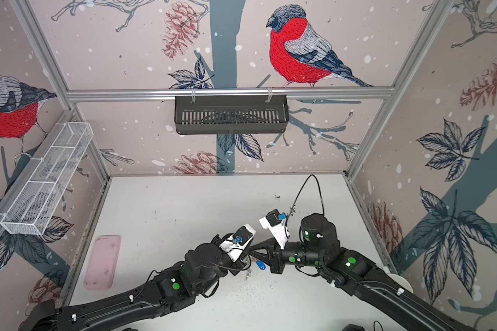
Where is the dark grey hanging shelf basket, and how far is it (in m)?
(194, 115), 0.973 m
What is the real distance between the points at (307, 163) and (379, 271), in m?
0.801
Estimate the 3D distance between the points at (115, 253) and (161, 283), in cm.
50.1
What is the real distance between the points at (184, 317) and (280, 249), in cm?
42.0
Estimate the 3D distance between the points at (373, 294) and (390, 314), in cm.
4.5
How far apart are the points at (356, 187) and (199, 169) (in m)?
0.770
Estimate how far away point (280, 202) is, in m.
1.140
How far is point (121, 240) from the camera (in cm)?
102.6
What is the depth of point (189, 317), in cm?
82.4
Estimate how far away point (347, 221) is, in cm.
108.1
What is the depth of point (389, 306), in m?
0.479
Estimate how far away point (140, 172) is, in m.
1.305
